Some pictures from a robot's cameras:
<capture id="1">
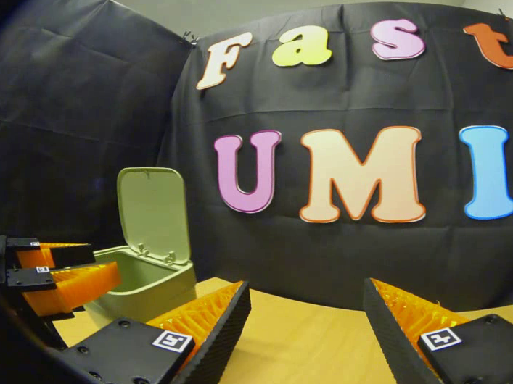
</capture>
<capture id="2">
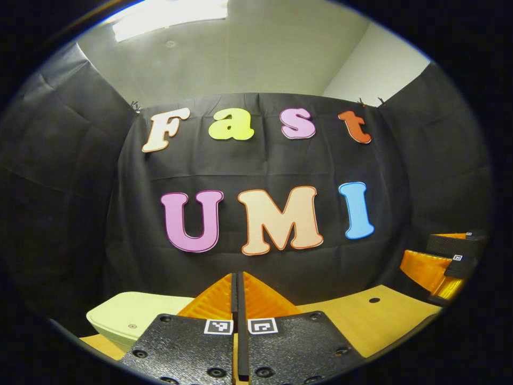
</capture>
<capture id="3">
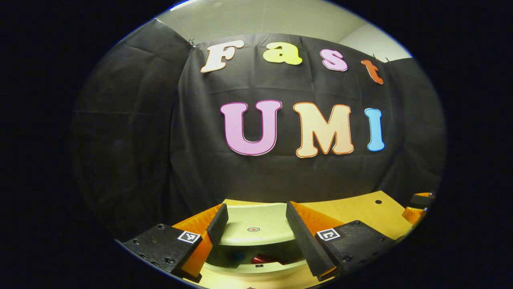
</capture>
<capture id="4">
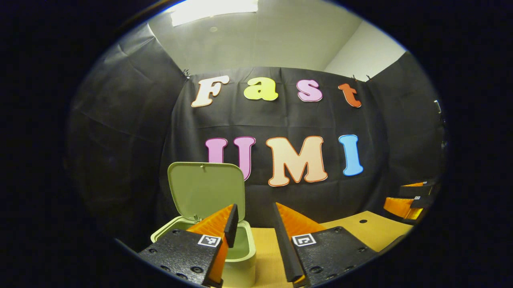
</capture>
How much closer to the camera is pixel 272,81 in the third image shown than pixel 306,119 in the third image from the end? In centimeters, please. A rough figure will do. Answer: 24
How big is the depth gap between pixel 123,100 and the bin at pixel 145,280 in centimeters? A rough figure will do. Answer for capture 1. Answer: 35
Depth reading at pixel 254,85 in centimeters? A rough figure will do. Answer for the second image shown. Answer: 176
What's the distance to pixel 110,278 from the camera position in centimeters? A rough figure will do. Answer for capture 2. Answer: 53
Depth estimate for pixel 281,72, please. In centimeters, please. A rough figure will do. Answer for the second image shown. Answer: 155
